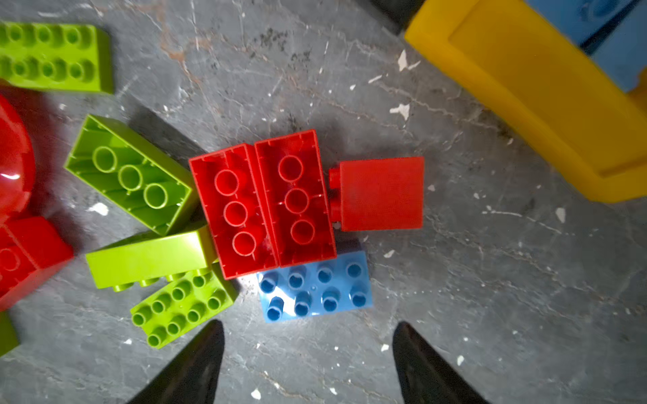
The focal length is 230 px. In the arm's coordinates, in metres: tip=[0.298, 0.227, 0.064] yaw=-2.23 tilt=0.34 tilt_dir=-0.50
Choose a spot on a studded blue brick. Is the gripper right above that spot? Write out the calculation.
Studded blue brick: pixel (320, 288)
Going straight down, the gripper lands at: (310, 289)
Gap right in the image: about 0.006 m
Gap up in the image: about 0.001 m
Image right, in the arm's axes = (cos(yaw), sin(yaw)) = (cos(-2.23), sin(-2.23)) = (-0.612, -0.790)
Image up, in the arm's axes = (-sin(yaw), cos(yaw)) = (0.790, -0.612)
Move = gap right * image right + gap up * image up = 0.006 * (-0.612, -0.790) + 0.001 * (0.790, -0.612) = (-0.003, -0.005) m
Goal = tip + move = (0.298, 0.227) + (-0.003, -0.005) = (0.295, 0.222) m
Distance to move = sqrt((-0.003)^2 + (-0.005)^2) = 0.006 m
Lined up (within 0.02 m)? 0.006 < 0.02, so yes
